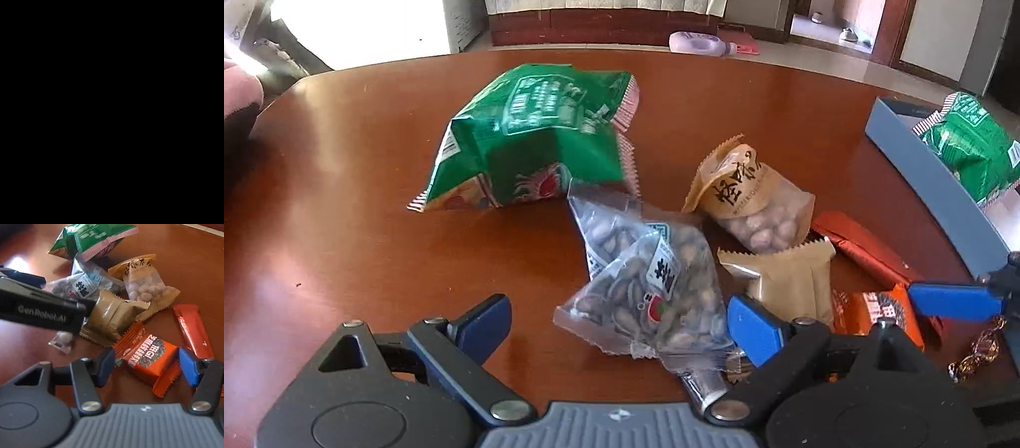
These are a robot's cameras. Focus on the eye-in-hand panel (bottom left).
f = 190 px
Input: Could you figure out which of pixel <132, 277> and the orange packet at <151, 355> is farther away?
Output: Pixel <132, 277>.
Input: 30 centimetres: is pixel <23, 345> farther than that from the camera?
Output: No.
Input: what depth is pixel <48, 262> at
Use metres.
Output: 0.325 metres.
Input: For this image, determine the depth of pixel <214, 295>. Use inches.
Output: 9.0 inches.
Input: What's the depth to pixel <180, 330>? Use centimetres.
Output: 20.2 centimetres.
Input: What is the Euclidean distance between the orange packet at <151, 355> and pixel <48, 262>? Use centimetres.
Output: 28.4 centimetres.
